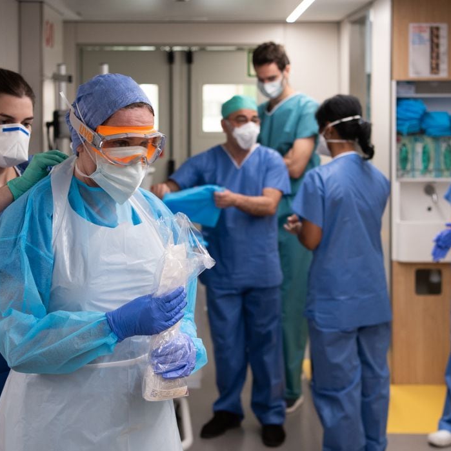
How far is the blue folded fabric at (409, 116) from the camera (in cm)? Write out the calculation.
Endpoints: (411, 98), (411, 134)
Physical size: about 20.0 cm
Size in pixels = 134 - 98 = 36 px
Focal length: about 750 px
Distance from the camera = focal length * physical size / size in pixels = 750 * 20.0 / 36 = 416.7 cm
